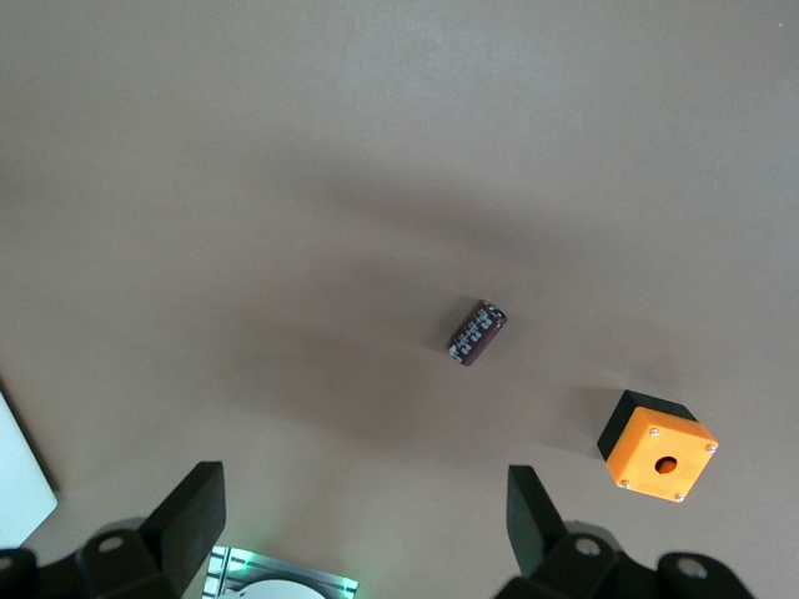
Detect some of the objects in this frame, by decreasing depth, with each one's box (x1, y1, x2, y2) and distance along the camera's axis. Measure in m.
black cylindrical capacitor: [448, 301, 507, 366], 0.461 m
orange and black box: [598, 391, 718, 503], 0.459 m

